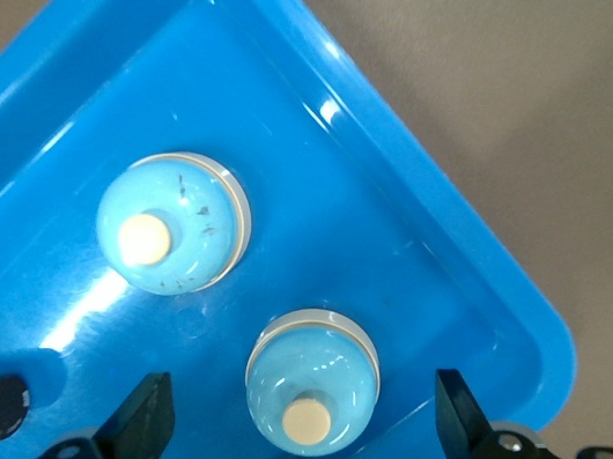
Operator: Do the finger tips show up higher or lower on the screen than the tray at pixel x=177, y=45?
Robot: Lower.
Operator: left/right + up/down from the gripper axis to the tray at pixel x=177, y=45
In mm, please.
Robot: 58 mm left, 131 mm up.
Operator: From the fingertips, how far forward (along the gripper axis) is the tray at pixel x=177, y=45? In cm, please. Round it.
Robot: Around 5 cm.
